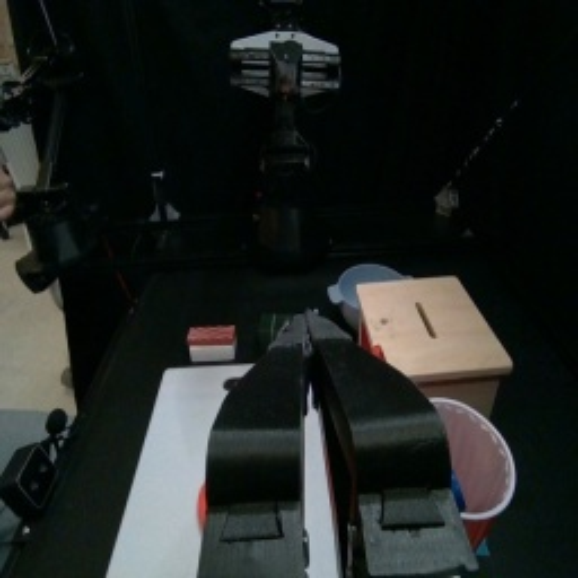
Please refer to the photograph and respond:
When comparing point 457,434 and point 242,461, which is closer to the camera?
point 242,461

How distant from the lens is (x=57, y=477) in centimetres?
44.5

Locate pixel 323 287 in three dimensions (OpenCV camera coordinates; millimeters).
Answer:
(72, 1, 773)

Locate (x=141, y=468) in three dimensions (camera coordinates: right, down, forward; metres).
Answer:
(-0.195, 0.177, 0.459)

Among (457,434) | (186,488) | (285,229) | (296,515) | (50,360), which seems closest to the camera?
(296,515)

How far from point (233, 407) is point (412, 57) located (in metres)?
0.958

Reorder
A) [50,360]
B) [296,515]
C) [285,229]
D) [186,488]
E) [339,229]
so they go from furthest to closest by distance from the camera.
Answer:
[50,360]
[339,229]
[285,229]
[186,488]
[296,515]

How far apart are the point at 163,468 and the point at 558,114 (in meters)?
0.784

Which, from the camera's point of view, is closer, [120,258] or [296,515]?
[296,515]

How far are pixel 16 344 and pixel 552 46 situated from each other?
235.7cm

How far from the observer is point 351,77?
888 millimetres

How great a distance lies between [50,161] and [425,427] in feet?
2.664

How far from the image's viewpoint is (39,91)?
0.722 meters

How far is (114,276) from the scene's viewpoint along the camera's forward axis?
0.871m

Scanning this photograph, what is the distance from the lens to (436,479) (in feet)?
0.233

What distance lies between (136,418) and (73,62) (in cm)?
61.6

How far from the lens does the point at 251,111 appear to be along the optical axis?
0.898 m

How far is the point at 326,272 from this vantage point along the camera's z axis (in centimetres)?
82.2

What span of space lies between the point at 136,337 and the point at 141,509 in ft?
0.959

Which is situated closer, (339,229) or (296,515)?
(296,515)

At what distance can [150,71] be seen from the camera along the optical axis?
2.808ft

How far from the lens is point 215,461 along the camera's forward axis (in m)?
0.071

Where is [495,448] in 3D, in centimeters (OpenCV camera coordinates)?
(19.2, 11.3, 33.0)
